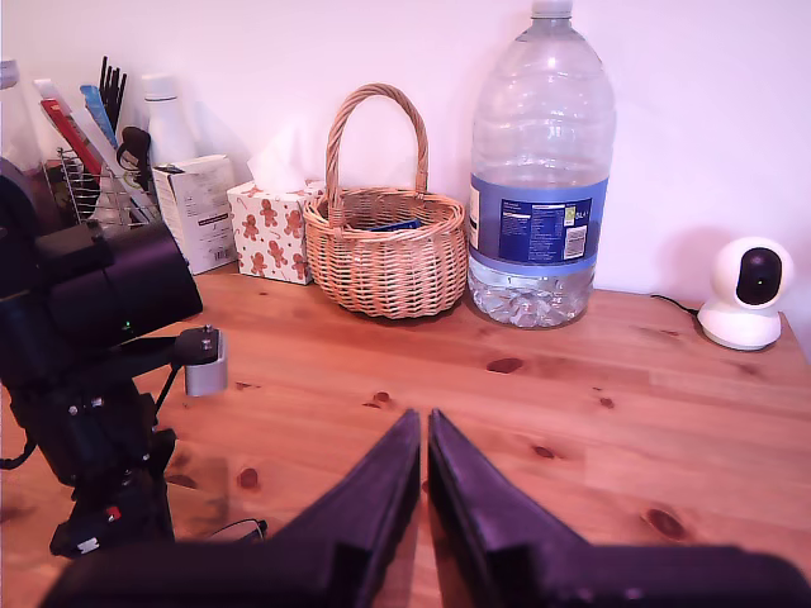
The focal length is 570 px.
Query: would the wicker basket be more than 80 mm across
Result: Yes
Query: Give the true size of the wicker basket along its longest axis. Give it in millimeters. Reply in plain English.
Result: Roughly 274 mm.
